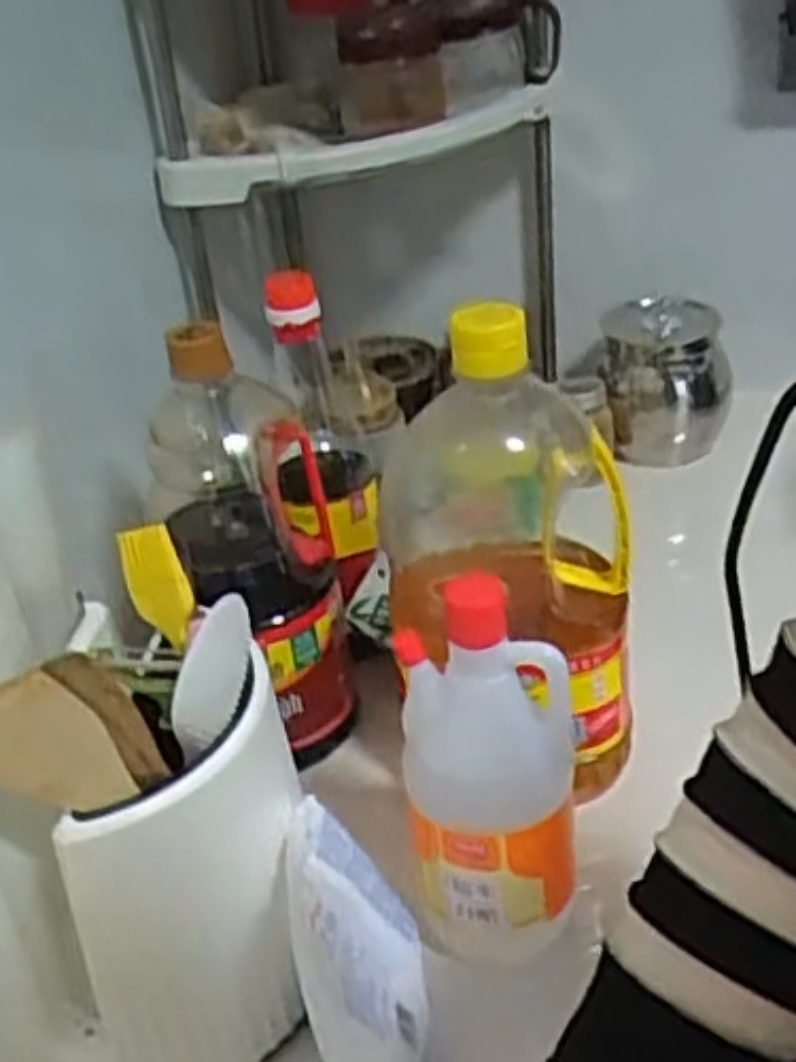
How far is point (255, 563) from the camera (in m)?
0.70
